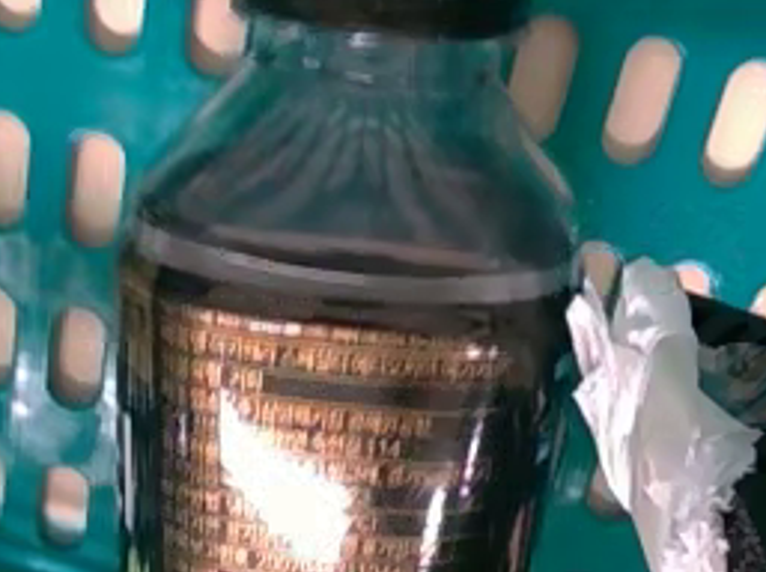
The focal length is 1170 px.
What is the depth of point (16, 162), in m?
0.22
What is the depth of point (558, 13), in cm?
19.7
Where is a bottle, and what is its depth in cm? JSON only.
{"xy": [347, 269], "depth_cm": 14.5}
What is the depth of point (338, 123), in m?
0.15
